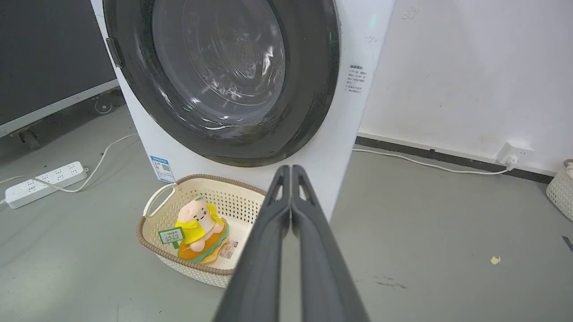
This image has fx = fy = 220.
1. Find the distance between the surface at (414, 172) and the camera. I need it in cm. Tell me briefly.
Depth: 91.8 cm.
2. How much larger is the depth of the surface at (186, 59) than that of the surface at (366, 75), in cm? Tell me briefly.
I'd say 14.6 cm.
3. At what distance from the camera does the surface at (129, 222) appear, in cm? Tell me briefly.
That's 66.5 cm.
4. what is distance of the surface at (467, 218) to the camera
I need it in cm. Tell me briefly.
It's roughly 73.9 cm from the lens.
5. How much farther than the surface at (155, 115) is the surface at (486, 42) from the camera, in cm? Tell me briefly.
Depth difference is 16.4 cm.
